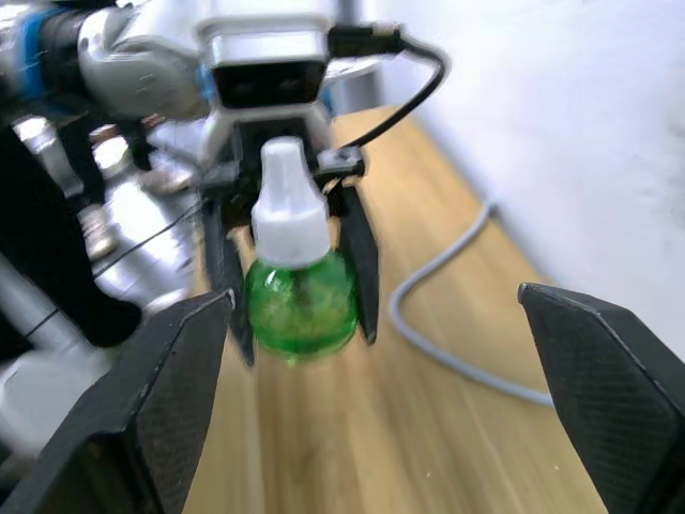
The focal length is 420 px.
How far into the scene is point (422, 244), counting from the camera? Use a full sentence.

The z-distance from the camera to point (422, 244) is 14.7 inches.

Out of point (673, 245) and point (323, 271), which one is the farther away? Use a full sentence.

Between point (673, 245) and point (323, 271), the object deeper in the scene is point (673, 245).

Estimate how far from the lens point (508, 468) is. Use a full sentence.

Point (508, 468) sits 9.1 inches from the camera.

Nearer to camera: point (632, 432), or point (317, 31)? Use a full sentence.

In this photo, of point (632, 432) and point (317, 31), the one closer to the camera is point (632, 432).

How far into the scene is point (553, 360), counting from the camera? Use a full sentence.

Point (553, 360) is at a depth of 3.5 inches.

